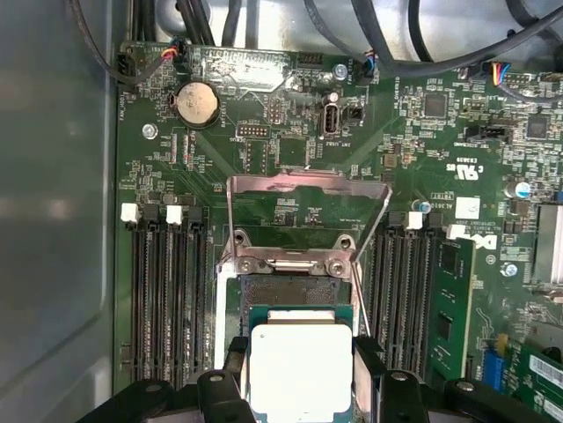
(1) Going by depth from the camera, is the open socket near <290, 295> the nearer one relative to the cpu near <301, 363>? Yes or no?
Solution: no
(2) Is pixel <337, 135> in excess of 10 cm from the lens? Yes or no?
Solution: yes
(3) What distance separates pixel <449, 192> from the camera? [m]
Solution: 0.187 m
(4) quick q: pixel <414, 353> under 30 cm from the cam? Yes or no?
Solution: yes
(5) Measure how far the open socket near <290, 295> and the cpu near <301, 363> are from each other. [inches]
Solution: 1.6 in
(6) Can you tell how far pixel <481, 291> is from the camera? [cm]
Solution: 19.2 cm
